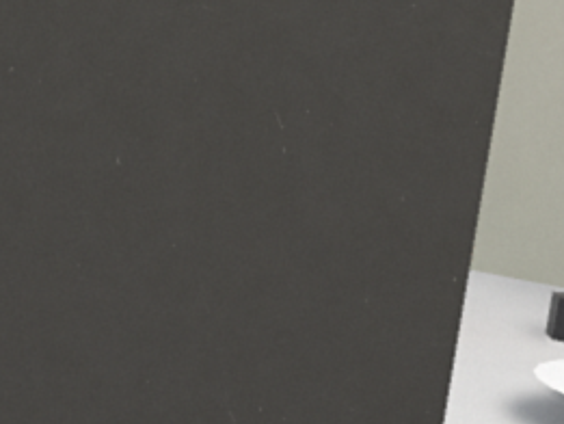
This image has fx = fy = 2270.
How far off is the spot at pixel (498, 293) from whoever took this picture? [centimetres] A rough figure will do. Answer in JSON. -> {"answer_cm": 124}
The spot at pixel (426, 37) is how far from the camera? [centimetres] A rough figure will do. Answer in JSON. -> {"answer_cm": 42}
Quick check: how far is the spot at pixel (426, 37) from the spot at pixel (91, 141)? [centimetres] A rough figure will do. Answer in JSON. -> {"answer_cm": 7}
From this vantage point, how far off is the spot at pixel (320, 420)? [centimetres] A rough figure will do. Answer in JSON. -> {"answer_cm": 42}
Give me the range from the camera to the spot at pixel (91, 141). [centimetres] A rough figure will do. Answer in JSON. -> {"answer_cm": 40}
How far is the spot at pixel (320, 420) located from the spot at pixel (342, 262)? [centimetres] A rough figure will do. Answer in JSON. -> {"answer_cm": 3}
